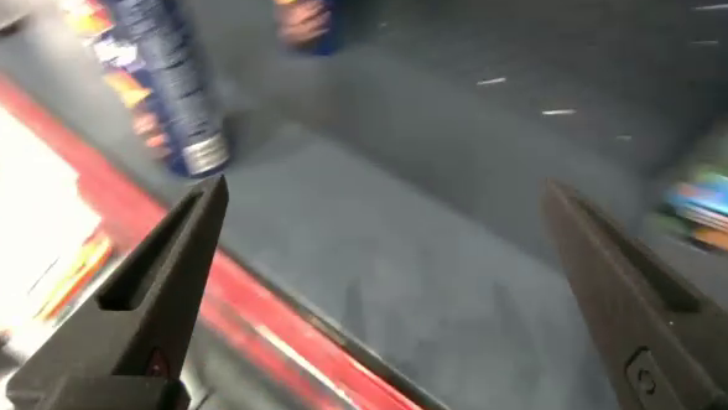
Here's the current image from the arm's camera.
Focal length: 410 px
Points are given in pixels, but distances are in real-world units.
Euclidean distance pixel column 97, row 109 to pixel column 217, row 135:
141 mm
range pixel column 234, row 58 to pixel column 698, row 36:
428 mm
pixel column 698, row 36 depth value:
332 mm
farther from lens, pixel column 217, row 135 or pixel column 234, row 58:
pixel column 234, row 58
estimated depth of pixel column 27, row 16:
461 mm
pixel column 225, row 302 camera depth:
306 mm
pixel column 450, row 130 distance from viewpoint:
393 mm
